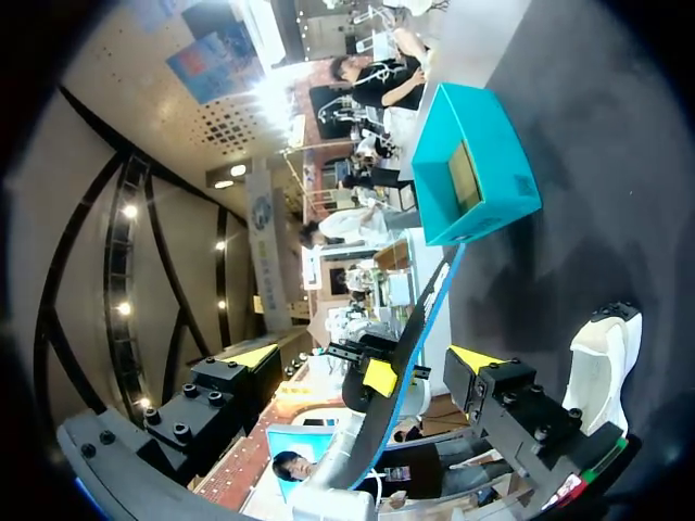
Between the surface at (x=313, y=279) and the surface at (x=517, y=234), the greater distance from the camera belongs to the surface at (x=313, y=279).
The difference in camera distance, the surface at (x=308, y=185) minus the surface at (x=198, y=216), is one hundred thirty-four centimetres.
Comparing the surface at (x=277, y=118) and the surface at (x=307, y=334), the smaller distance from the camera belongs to the surface at (x=277, y=118).
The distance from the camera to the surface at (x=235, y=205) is five hundred eighty-seven centimetres.
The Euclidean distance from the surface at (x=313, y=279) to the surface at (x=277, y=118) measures four hundred sixty-six centimetres.
